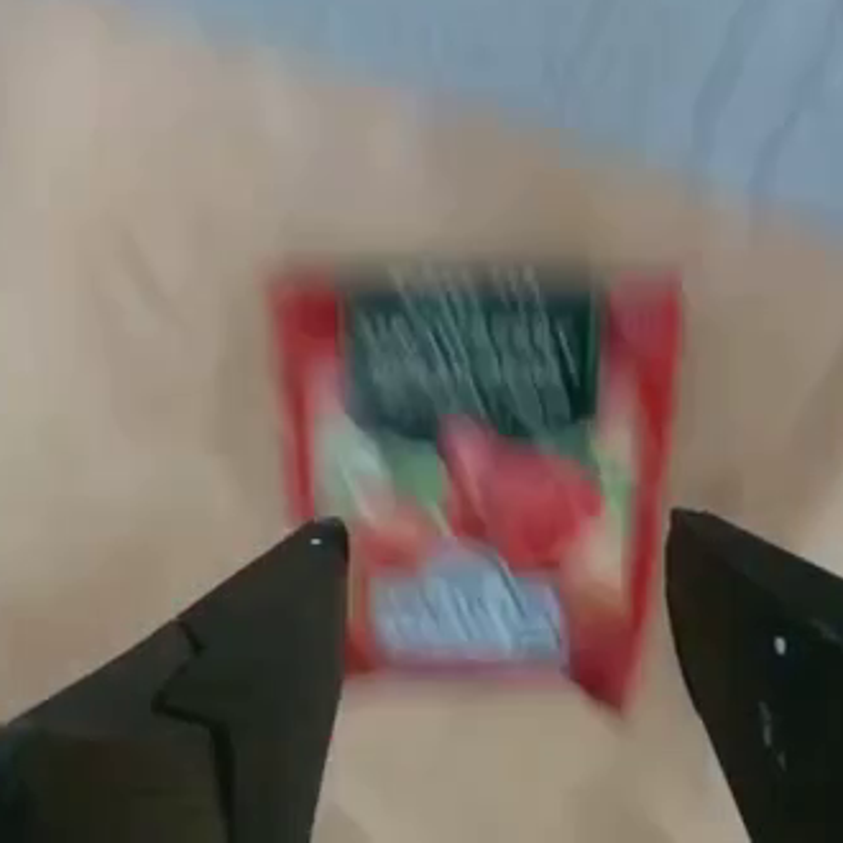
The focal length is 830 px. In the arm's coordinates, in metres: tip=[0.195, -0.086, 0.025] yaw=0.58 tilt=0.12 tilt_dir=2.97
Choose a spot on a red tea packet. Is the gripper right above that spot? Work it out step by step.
Red tea packet: at (481, 438)
Spot straight below the gripper: (500, 470)
Gap right in the image ≈ -0.004 m
Gap up in the image ≈ 0.005 m
Image right, in the arm's axes = (cos(yaw), sin(yaw)) = (cos(0.58), sin(0.58)) = (0.836, 0.548)
Image up, in the arm's axes = (-sin(yaw), cos(yaw)) = (-0.548, 0.836)
Move = gap right × image right + gap up × image up = -0.004 × (0.836, 0.548) + 0.005 × (-0.548, 0.836) = (-0.006, 0.002) m
Goal = tip + move = (0.195, -0.086) + (-0.006, 0.002) = (0.189, -0.084) m
Distance to move = √((-0.006)² + 0.002²) = 0.006 m
Lined up (within 0.02 m)? 0.006 < 0.02, so yes
